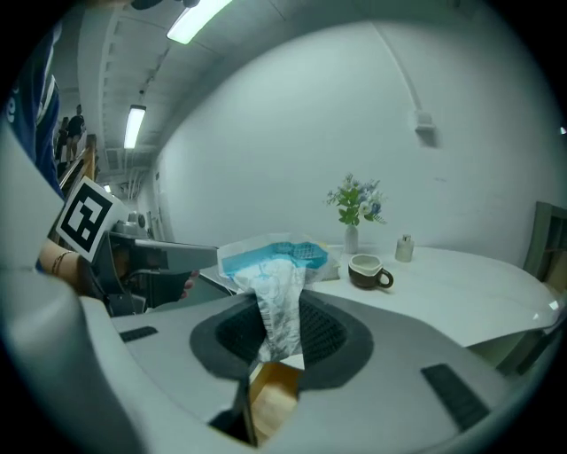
cup in frame = Yes
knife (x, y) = Not in this picture
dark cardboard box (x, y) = No dark cardboard box visible
d(the surface at (176, 221), the surface at (269, 156)) (millimetres) = 1919
3D distance between the surface at (203, 193) and the surface at (248, 164) (millimetres) = 672
